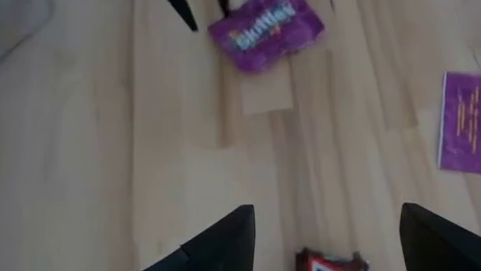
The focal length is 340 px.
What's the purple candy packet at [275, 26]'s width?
Approximately 8.3 cm.

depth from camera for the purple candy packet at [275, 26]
Approximately 29.3 cm.

